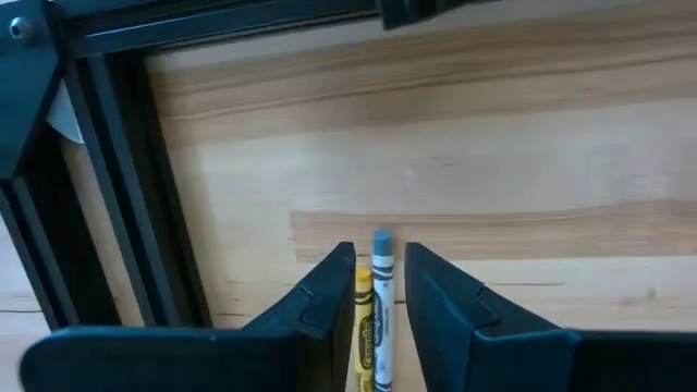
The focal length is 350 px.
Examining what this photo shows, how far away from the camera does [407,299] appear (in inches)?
3.67

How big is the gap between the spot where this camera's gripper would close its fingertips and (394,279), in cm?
4.4

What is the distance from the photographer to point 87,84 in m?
0.13

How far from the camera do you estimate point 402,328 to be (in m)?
0.16

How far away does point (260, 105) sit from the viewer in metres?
0.14

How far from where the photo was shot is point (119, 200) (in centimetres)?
13.9

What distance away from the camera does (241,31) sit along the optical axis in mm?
117

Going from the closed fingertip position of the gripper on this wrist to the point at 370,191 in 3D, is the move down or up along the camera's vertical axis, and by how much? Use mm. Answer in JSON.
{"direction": "up", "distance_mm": 22}

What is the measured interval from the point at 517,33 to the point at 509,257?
0.268ft

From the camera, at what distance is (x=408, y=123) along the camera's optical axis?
0.13 metres

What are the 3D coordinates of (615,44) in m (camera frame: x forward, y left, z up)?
(0.111, -0.084, 0.049)

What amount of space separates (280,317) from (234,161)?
99 mm

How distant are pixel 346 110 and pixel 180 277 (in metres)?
0.10

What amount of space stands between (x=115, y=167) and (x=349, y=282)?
0.11 m

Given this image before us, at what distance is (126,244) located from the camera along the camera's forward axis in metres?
0.14

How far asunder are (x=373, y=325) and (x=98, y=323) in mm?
137

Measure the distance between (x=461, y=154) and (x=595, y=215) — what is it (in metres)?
0.05

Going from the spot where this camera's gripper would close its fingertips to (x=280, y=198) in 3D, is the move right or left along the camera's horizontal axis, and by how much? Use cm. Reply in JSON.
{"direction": "left", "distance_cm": 4.0}

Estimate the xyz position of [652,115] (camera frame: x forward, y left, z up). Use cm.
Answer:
(11.5, -10.0, 2.7)

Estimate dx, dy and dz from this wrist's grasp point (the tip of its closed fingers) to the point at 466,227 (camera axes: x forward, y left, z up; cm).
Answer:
(2.9, -3.5, 0.8)

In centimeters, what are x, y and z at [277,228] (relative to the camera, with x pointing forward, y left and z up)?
(15.3, 3.2, -1.3)

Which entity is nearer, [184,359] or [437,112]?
[184,359]

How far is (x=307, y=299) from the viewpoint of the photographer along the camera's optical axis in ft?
0.22

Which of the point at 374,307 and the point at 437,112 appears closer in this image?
the point at 437,112

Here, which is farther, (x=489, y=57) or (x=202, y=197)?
(x=202, y=197)

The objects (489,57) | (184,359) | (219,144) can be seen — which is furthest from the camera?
(219,144)

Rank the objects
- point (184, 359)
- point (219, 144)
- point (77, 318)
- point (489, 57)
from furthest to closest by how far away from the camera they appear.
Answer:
point (77, 318)
point (219, 144)
point (489, 57)
point (184, 359)
